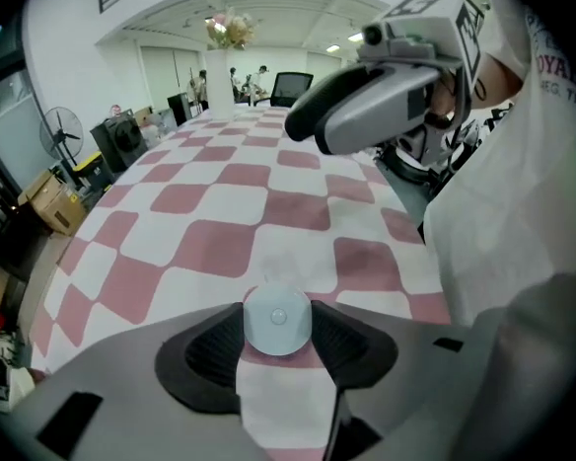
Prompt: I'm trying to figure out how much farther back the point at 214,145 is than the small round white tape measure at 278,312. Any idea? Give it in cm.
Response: I'd say 19.6cm.

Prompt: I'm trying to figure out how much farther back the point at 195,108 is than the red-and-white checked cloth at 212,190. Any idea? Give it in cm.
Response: I'd say 257.2cm.

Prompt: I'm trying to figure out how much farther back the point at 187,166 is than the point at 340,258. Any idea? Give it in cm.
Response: I'd say 7.7cm.

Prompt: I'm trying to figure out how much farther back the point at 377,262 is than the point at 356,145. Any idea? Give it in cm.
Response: I'd say 8.6cm.

